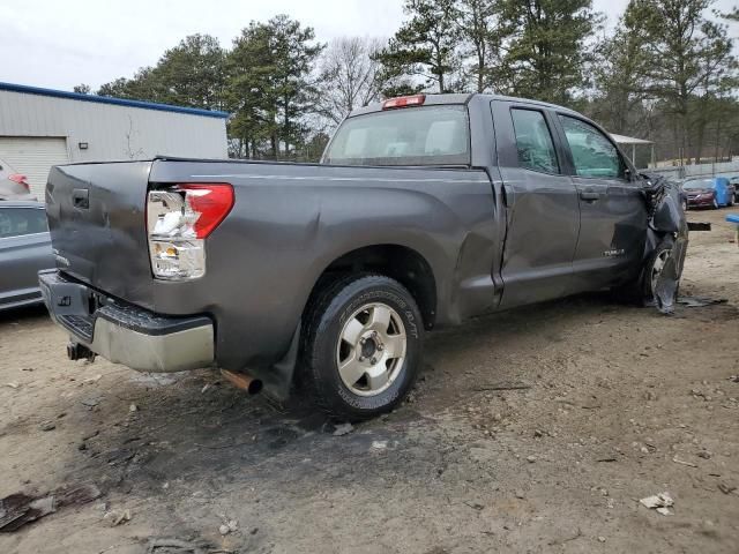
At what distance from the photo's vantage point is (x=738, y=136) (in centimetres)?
4728

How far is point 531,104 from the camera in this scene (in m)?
4.41

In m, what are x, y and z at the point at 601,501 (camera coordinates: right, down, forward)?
(0.98, 0.95, 2.45)

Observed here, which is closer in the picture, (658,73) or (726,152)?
(658,73)

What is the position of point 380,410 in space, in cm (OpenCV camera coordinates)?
(6, 75, 326)

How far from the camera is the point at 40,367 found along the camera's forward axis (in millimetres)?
4738

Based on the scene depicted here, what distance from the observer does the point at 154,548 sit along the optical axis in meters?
2.25

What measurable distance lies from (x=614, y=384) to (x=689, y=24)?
39.5 metres

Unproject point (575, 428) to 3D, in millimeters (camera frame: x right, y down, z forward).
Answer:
(1121, 826, 3148)

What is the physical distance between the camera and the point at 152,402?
12.4ft

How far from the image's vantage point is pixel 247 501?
2561 mm

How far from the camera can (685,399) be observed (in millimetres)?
3463

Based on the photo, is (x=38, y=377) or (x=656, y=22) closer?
(x=38, y=377)

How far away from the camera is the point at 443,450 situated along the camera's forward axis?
294 cm

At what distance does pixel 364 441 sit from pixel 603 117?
41247mm

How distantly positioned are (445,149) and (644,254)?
2589mm

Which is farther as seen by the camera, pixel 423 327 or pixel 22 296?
pixel 22 296

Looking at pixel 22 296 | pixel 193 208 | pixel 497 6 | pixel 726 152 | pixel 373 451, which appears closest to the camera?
pixel 193 208

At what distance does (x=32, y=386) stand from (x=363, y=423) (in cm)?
265

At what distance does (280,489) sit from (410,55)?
33198mm

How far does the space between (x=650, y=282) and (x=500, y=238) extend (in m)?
2.49

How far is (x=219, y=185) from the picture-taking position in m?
2.53

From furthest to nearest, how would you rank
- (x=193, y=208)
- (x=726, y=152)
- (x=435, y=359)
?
(x=726, y=152) → (x=435, y=359) → (x=193, y=208)
